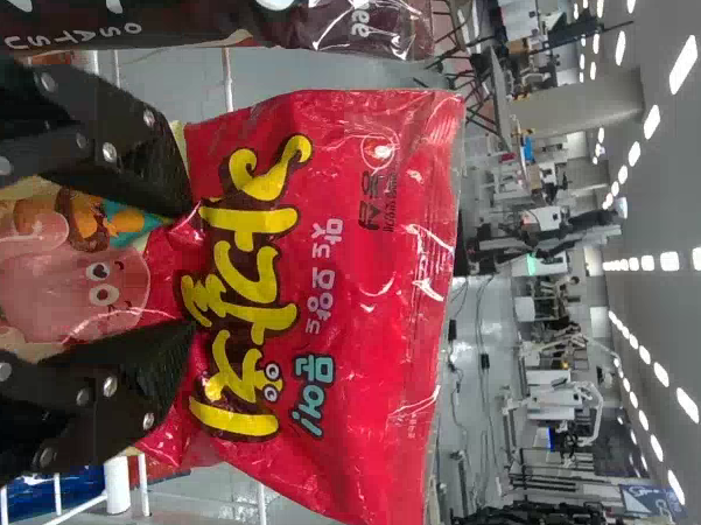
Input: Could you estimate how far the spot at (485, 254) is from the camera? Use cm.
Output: 444.2 centimetres
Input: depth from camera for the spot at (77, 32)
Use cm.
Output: 18.1 centimetres
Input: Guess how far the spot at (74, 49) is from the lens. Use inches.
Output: 7.7 inches
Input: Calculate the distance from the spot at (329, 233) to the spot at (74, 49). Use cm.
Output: 13.9 centimetres
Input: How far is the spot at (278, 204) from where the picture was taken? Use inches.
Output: 6.5 inches
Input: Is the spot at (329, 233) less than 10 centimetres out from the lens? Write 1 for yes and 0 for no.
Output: 0
